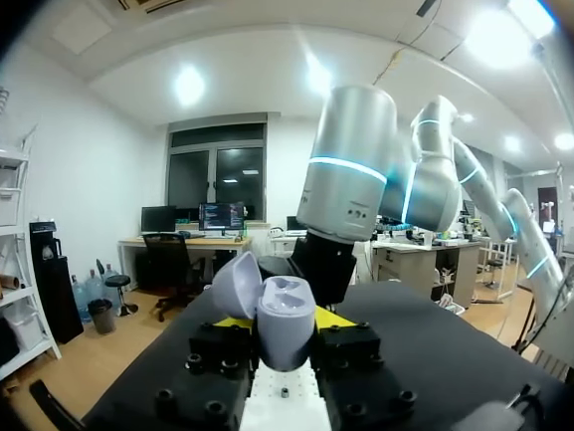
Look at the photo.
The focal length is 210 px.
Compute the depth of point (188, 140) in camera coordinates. About 295.8 cm.
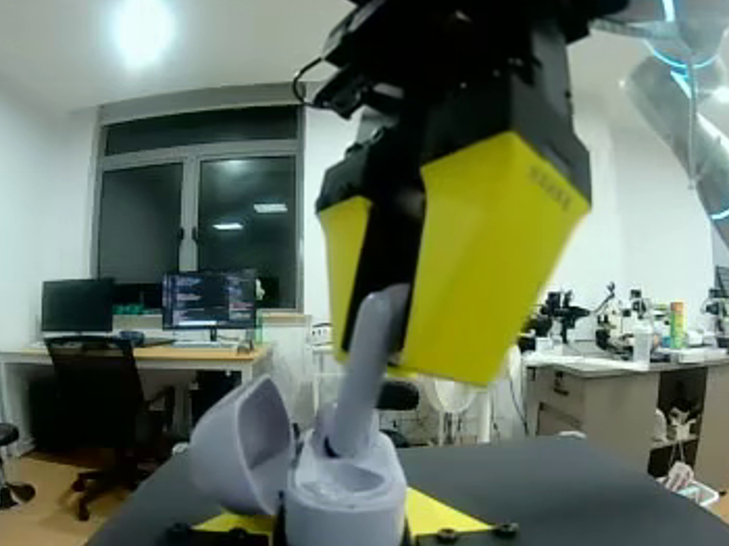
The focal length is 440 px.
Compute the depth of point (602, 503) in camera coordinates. About 40.6 cm.
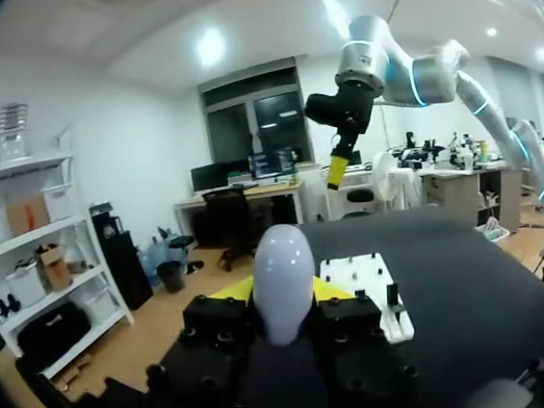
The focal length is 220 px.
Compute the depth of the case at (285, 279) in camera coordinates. About 8.2 cm.
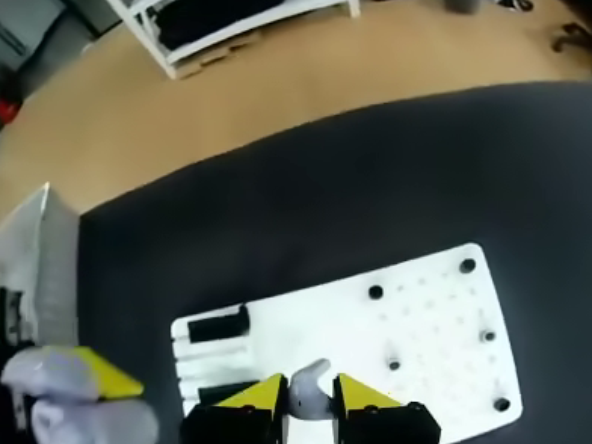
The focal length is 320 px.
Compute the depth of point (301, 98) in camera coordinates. About 139.1 cm.
